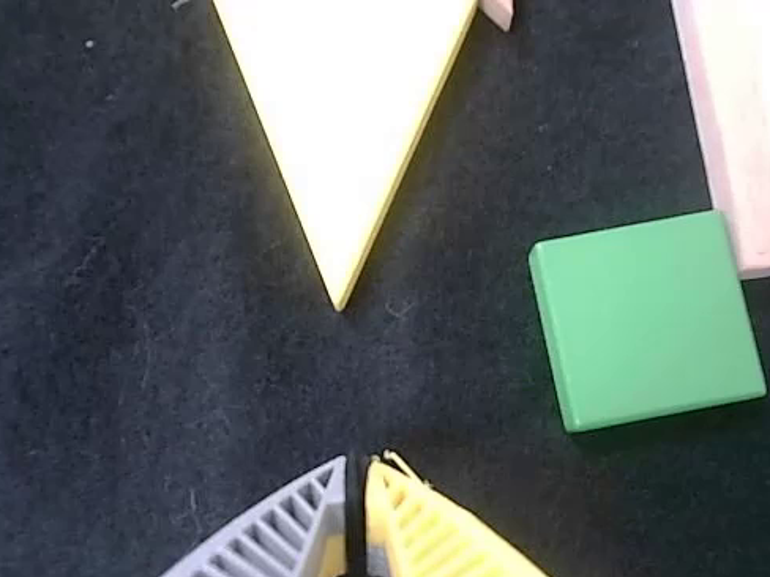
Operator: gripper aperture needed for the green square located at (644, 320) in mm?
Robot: 35 mm
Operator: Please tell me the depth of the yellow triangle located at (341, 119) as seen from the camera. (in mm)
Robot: 137 mm
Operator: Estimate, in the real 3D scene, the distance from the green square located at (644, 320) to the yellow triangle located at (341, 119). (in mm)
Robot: 67 mm
